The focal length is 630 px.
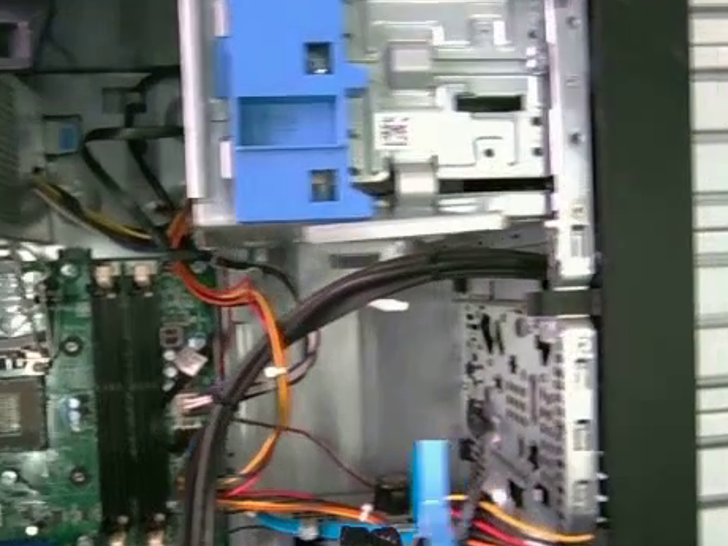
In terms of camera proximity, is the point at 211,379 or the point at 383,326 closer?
the point at 211,379

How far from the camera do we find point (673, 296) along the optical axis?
223 millimetres

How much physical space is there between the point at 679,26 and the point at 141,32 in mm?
227

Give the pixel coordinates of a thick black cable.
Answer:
(353, 291)

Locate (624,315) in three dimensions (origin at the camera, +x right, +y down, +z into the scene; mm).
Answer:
(91, 15, 221)

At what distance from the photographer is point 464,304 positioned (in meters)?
0.383

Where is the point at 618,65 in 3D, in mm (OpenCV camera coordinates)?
(88, -71, 223)

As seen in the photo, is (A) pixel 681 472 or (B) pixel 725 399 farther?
(B) pixel 725 399

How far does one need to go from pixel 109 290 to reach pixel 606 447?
0.262 meters

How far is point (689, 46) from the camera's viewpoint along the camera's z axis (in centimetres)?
22.6

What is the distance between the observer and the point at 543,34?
23.2cm

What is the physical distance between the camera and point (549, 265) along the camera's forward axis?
231 mm

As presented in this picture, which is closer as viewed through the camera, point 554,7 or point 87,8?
point 554,7

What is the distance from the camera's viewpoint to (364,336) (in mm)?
384

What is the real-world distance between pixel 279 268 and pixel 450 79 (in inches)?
6.21

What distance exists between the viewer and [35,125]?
34.3cm

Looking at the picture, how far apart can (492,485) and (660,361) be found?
5.60 inches

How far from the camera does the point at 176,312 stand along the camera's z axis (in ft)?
1.157
